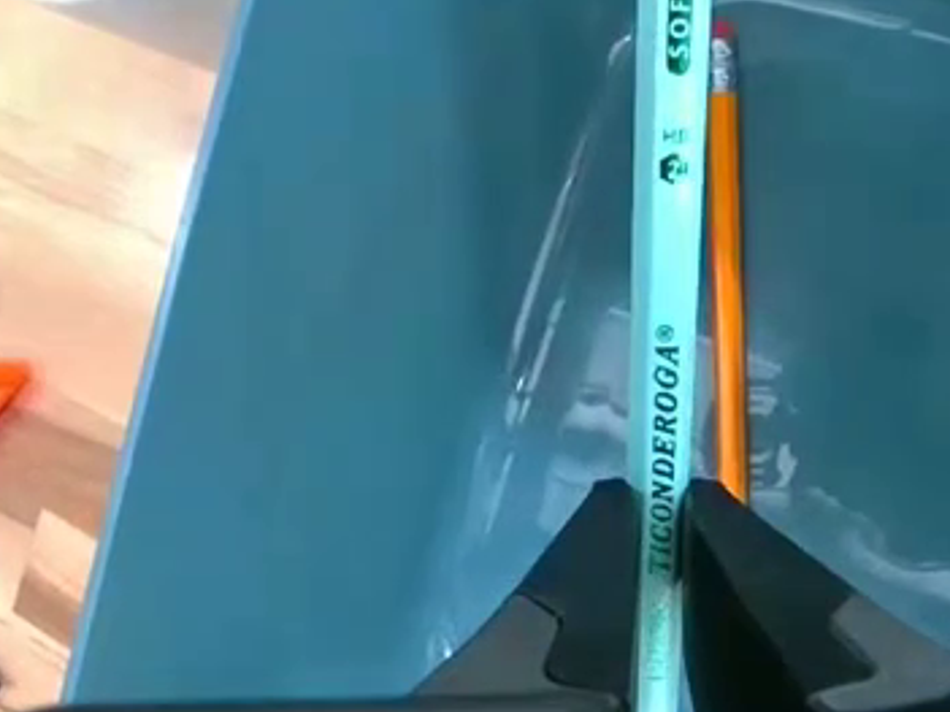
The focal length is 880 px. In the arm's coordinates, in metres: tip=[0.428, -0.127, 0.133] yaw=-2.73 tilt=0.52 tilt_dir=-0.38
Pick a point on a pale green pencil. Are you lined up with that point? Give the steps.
Pale green pencil: at (664, 288)
Where the gripper would land: (813, 439)
Gap right in the image ≈ 0.003 m
Gap up in the image ≈ 0.027 m
Image right, in the arm's axes = (cos(yaw), sin(yaw)) = (cos(-2.73), sin(-2.73)) = (-0.916, -0.400)
Image up, in the arm's axes = (-sin(yaw), cos(yaw)) = (0.400, -0.916)
Move = gap right * image right + gap up * image up = 0.003 * (-0.916, -0.400) + 0.027 * (0.400, -0.916) = (0.008, -0.026) m
New position = tip + move = (0.428, -0.127) + (0.008, -0.026) = (0.436, -0.153) m
Distance to move = sqrt(0.008^2 + (-0.026)^2) = 0.027 m
Lined up (within 0.02 m)? 0.027 >= 0.02, so no
